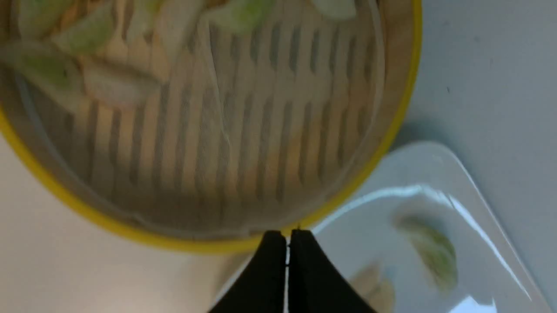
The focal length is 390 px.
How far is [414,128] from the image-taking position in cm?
32.9

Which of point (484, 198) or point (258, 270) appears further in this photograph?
point (484, 198)

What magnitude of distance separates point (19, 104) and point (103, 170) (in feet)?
0.190

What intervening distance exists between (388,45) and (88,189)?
0.223 m

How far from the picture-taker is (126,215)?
242 millimetres

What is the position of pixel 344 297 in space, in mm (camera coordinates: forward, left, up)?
(79, -13, -27)

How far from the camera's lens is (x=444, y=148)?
1.040ft

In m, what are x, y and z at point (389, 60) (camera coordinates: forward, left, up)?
(0.281, -0.078, 0.072)

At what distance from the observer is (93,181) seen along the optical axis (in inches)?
9.63

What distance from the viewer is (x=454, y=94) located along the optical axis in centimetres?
33.6

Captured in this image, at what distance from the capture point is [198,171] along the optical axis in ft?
0.877

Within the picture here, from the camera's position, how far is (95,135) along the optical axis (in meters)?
0.252

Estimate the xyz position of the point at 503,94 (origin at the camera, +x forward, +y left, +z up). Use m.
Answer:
(0.344, -0.194, 0.059)

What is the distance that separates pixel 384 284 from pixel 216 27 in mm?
229

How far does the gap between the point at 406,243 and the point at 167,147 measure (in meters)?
0.202

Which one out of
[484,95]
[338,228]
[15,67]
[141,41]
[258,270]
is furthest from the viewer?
[484,95]

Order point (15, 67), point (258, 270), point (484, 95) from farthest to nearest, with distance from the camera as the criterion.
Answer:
1. point (484, 95)
2. point (15, 67)
3. point (258, 270)

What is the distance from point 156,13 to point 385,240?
0.237 metres

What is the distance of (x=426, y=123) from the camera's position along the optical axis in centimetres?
33.1

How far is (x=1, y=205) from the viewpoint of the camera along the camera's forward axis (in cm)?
27.3

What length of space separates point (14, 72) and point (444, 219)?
317 millimetres

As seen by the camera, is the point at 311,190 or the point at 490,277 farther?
the point at 490,277

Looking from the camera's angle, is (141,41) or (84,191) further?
(141,41)
